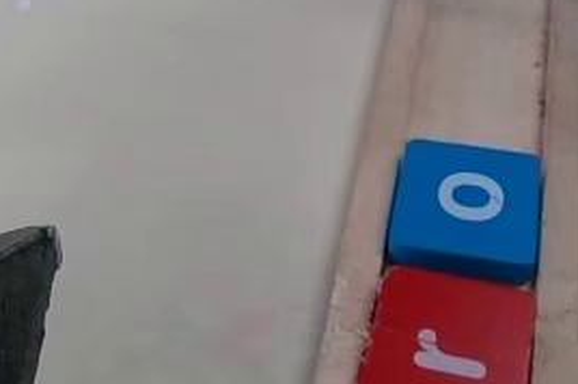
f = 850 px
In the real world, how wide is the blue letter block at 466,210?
Roughly 3.1 centimetres
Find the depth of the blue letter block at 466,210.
Roughly 18.5 centimetres
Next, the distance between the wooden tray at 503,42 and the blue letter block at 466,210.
Roughly 6.5 centimetres
